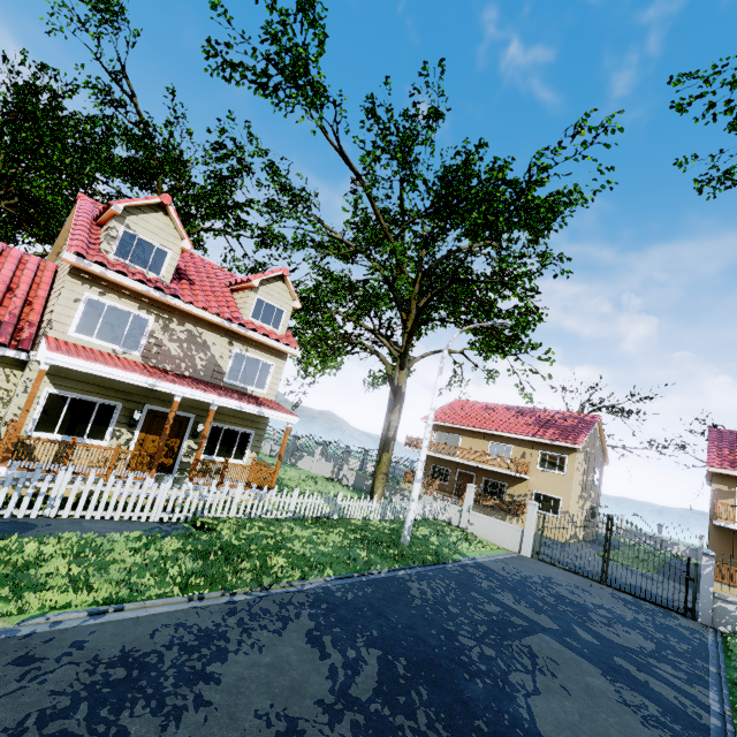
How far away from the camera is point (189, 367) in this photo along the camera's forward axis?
13.5 m

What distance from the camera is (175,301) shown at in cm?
1258

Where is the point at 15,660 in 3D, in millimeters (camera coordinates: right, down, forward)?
(-4127, 3413, 4309)

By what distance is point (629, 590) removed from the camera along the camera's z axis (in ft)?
52.1

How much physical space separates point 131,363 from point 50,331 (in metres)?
2.19

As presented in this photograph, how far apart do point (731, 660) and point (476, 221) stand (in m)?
15.3

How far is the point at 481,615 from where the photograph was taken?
9023 mm

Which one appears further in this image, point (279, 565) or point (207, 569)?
point (279, 565)

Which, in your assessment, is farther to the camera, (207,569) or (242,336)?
(242,336)

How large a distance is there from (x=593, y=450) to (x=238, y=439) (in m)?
28.6

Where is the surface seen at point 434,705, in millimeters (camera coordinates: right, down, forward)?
(955, 4856, 5312)

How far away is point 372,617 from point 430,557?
570 cm

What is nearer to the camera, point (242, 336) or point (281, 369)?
point (242, 336)

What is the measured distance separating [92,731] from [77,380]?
33.3 feet

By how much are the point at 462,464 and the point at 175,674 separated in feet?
96.6

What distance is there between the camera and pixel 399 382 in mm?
21484

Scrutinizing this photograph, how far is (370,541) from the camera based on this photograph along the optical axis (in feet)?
41.4

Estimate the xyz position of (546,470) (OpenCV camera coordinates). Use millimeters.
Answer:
(13232, 7580, 27406)

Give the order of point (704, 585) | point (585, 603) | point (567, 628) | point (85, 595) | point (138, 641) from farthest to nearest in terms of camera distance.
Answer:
point (704, 585), point (585, 603), point (567, 628), point (85, 595), point (138, 641)

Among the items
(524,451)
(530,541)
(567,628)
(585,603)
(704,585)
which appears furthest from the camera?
(524,451)

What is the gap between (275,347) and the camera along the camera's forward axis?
15734 millimetres

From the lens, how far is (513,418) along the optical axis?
32.1 metres

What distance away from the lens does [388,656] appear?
6250mm
